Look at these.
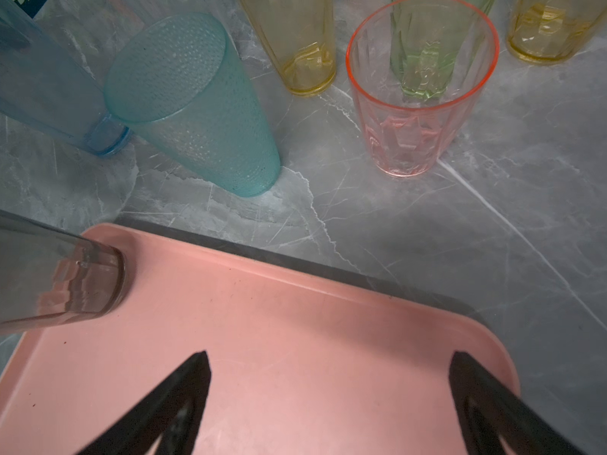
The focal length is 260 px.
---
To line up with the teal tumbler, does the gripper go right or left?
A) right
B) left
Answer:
B
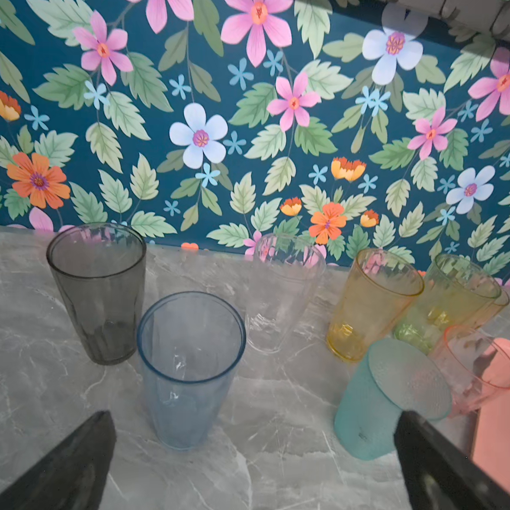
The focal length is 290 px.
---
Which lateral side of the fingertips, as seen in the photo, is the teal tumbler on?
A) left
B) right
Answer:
B
